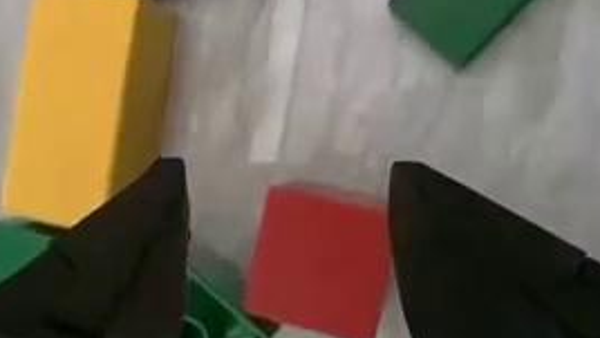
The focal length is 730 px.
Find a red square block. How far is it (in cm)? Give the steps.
Pixel: (321, 260)
Endpoints: (307, 330), (336, 187)
Size in pixels = sqrt((336 - 307)^2 + (330 - 187)^2) = 146 px
True size ≈ 3.2 cm
Depth = focal length * true size / size in pixels = 730 * 3.2 / 146 = 16.0 cm
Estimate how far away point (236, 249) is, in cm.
20.1
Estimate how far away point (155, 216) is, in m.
0.09
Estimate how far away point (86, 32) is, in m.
0.18
